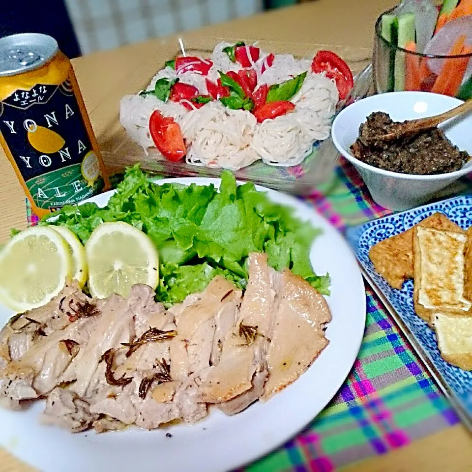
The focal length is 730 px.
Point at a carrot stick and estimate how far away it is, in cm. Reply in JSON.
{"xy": [448, 66], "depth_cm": 63.2}
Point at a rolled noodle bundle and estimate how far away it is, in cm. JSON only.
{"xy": [219, 137], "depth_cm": 69.1}
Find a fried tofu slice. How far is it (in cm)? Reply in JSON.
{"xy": [402, 250], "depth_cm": 56.0}
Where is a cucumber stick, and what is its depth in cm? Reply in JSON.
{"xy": [402, 43], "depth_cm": 67.9}
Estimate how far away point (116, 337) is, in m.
0.521
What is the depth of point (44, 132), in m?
0.568
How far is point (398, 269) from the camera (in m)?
0.546
